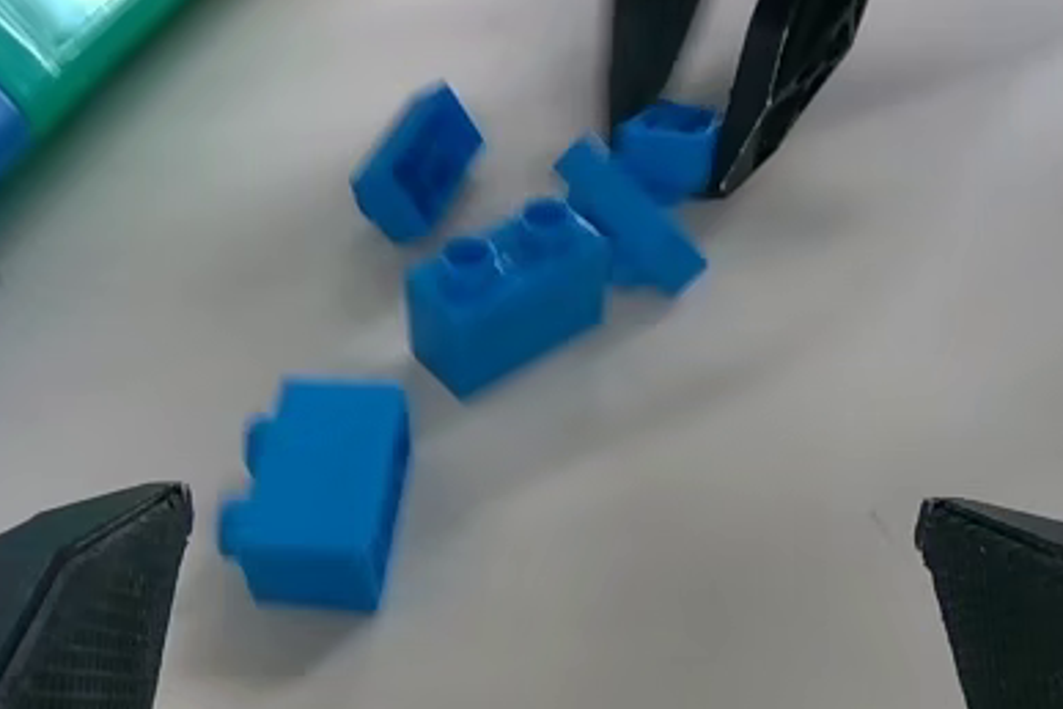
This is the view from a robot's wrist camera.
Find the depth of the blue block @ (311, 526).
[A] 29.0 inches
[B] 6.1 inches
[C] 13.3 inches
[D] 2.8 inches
[B] 6.1 inches
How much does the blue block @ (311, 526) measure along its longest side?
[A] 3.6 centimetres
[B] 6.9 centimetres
[A] 3.6 centimetres
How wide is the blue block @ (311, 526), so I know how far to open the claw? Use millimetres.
22 millimetres
